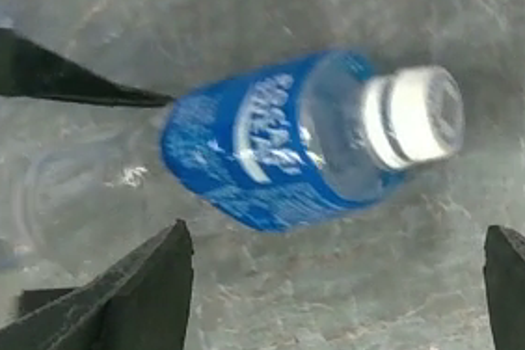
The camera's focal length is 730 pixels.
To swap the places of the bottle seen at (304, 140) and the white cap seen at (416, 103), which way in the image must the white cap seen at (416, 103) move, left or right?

Left

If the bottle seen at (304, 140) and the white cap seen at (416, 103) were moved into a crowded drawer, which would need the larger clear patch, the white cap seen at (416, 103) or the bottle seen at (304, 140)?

The bottle

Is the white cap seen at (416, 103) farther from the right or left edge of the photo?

Left

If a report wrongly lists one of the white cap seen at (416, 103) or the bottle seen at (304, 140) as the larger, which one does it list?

The white cap

